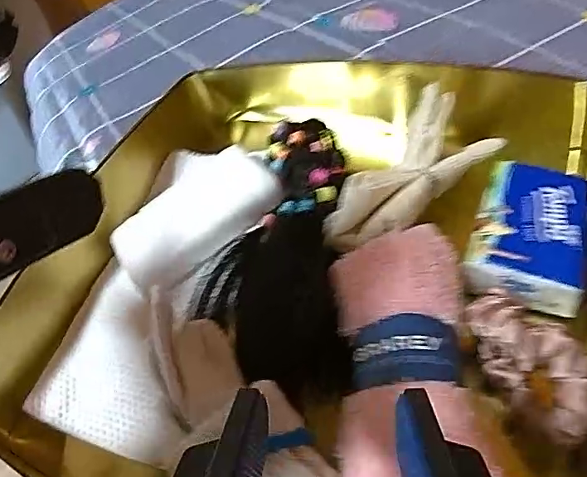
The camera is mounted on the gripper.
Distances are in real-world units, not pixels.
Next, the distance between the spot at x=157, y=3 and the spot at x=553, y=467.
A string stretched from the spot at x=157, y=3 to the spot at x=553, y=467 would measure 29.1 inches.
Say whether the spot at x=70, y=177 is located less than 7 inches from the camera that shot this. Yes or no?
yes
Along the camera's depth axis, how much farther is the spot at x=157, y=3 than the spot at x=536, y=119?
The range offset of the spot at x=157, y=3 beyond the spot at x=536, y=119 is 16.0 inches.
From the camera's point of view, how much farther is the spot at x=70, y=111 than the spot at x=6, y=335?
Compared with the spot at x=6, y=335, the spot at x=70, y=111 is farther from the lens by 10.0 inches.
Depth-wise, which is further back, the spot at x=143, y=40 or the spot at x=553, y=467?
As for the spot at x=143, y=40 and the spot at x=553, y=467, the farther away is the spot at x=143, y=40.
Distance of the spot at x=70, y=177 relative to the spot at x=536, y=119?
distance from the spot at x=536, y=119 to the spot at x=70, y=177 is roughly 10.2 inches
